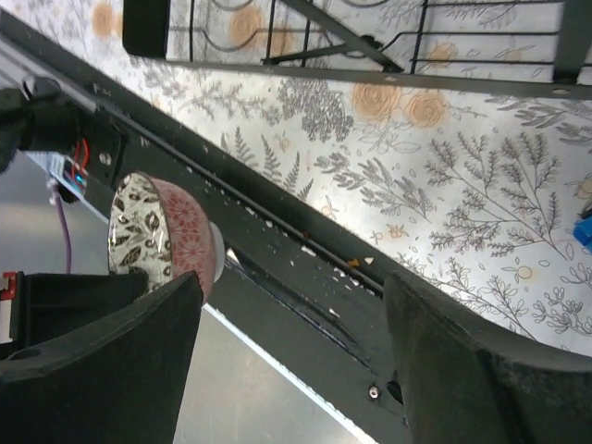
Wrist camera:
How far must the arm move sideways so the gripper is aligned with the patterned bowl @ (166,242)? left: 7.4 centimeters
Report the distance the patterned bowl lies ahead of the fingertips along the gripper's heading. 6.1 centimeters
